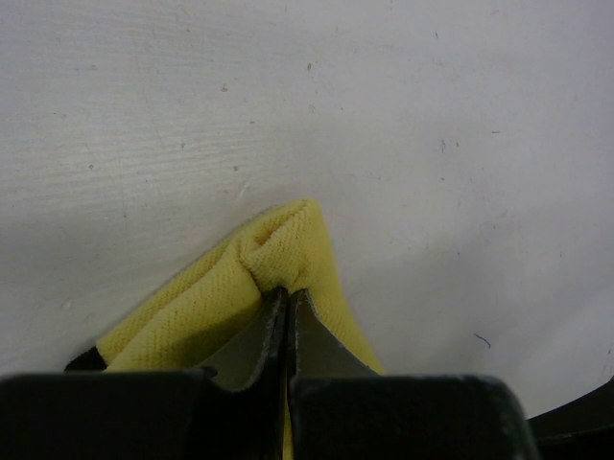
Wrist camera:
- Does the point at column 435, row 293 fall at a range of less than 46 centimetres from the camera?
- Yes
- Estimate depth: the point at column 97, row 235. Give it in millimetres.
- Roughly 120 millimetres
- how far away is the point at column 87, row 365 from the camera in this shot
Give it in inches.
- Roughly 4.6 inches
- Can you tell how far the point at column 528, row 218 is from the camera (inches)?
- Roughly 11.4 inches
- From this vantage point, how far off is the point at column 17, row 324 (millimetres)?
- Roughly 108 millimetres
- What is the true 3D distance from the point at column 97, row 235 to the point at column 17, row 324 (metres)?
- Roughly 0.033 metres
